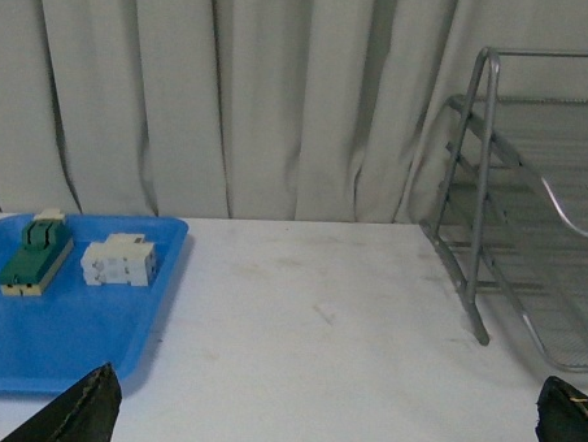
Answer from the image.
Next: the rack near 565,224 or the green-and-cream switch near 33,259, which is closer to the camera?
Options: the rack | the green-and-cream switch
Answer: the rack
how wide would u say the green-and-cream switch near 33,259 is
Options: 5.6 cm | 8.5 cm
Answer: 5.6 cm
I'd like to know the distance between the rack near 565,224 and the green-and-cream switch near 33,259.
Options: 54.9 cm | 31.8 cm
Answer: 54.9 cm
